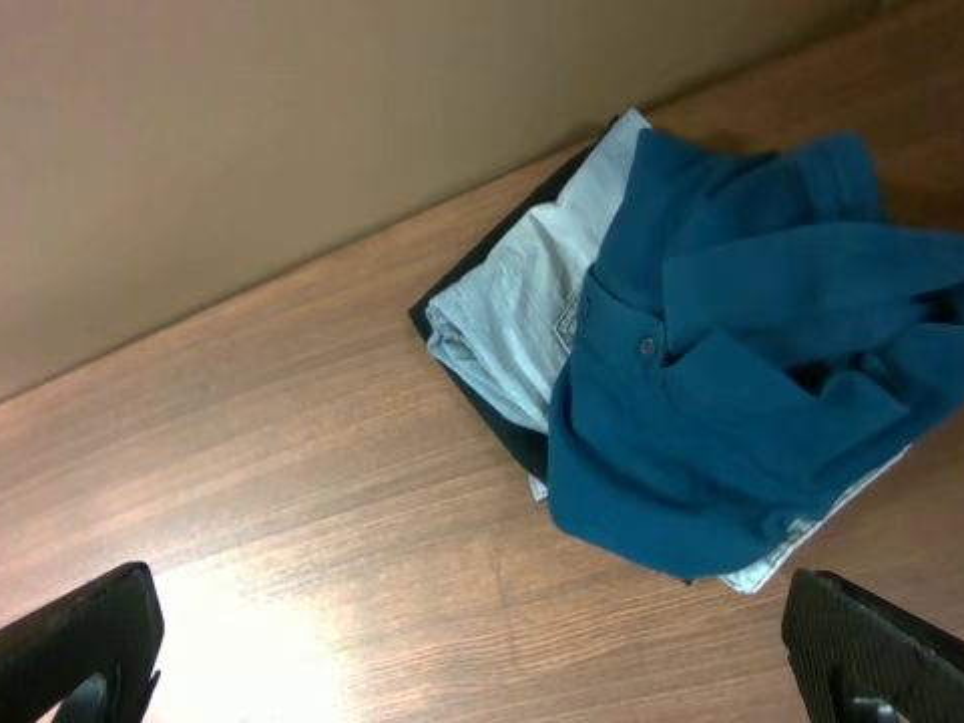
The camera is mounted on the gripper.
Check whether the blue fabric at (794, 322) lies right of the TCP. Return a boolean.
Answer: True
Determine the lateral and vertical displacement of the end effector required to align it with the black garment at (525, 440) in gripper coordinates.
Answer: It's 0.025 m right and 0.166 m down.
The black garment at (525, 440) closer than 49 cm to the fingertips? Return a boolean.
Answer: True
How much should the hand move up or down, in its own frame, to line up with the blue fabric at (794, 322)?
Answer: Move 0.047 m down.
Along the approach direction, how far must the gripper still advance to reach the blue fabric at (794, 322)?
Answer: Something like 0.233 m.
